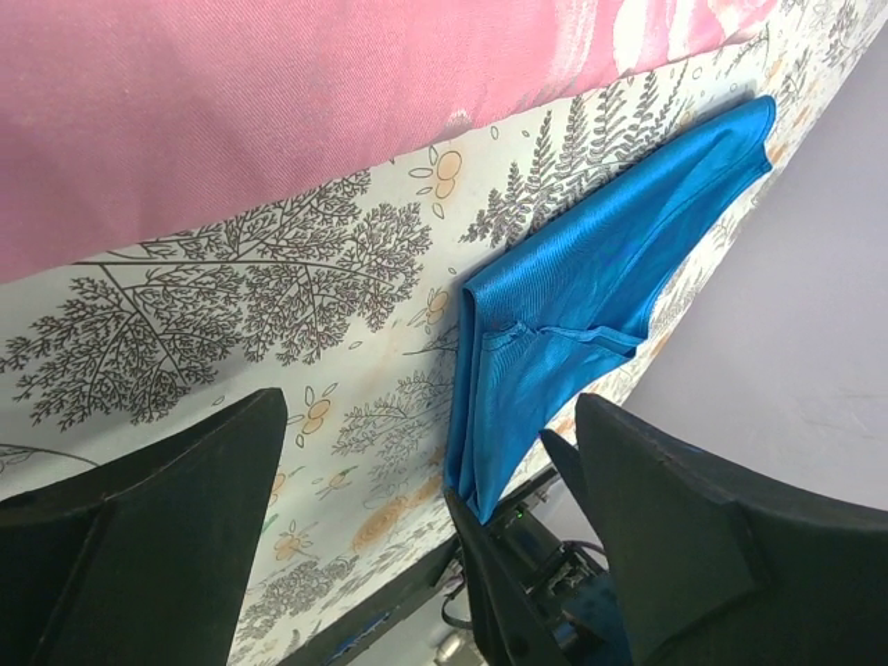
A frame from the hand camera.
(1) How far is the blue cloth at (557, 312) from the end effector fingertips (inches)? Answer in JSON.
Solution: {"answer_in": 6.0}
